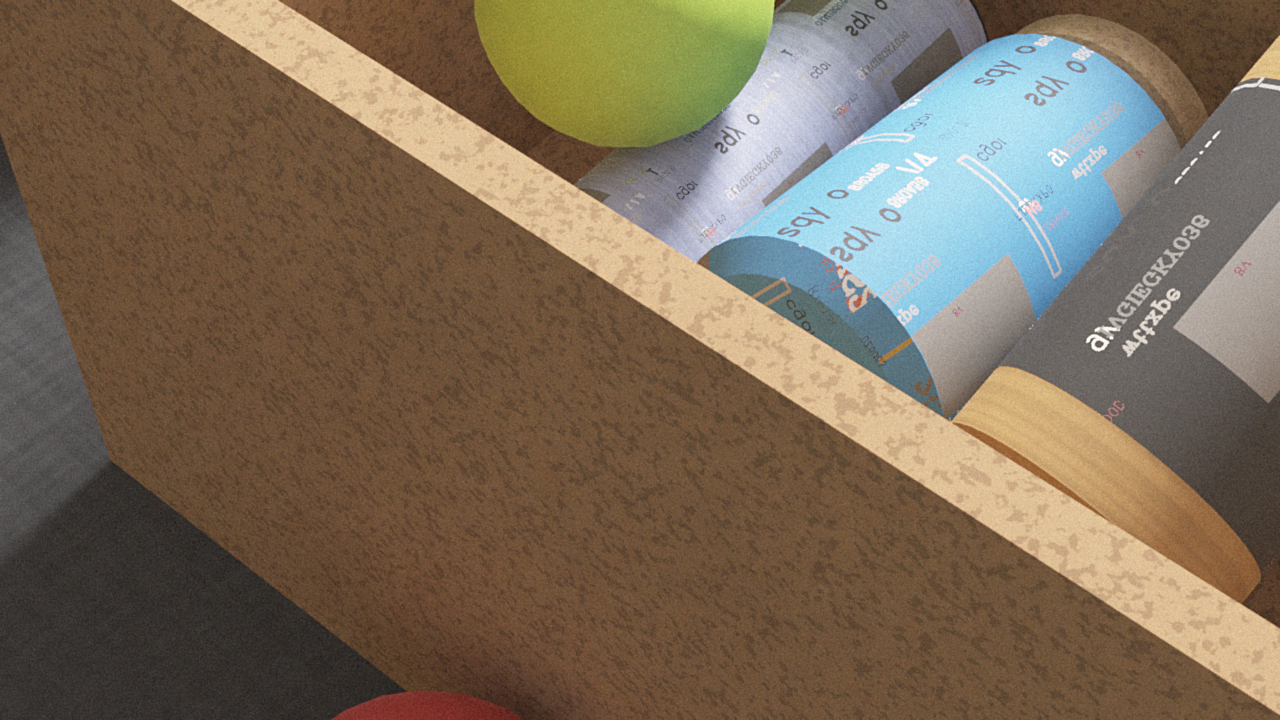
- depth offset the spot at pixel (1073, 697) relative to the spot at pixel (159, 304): -16.8 centimetres.
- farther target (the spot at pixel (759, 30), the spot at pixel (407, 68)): The spot at pixel (407, 68).
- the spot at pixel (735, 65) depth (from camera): 54.1 centimetres.
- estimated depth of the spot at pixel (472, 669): 55.1 centimetres.
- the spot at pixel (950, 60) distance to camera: 60.5 centimetres.
